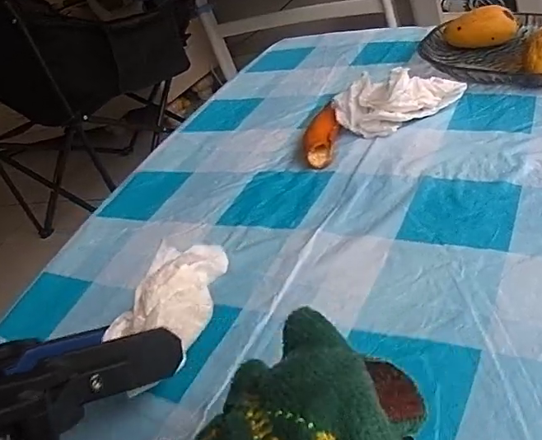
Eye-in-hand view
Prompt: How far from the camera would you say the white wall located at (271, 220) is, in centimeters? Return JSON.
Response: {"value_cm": null}

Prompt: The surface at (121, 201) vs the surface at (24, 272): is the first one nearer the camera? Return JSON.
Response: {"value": true}

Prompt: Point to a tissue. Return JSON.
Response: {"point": [176, 292]}

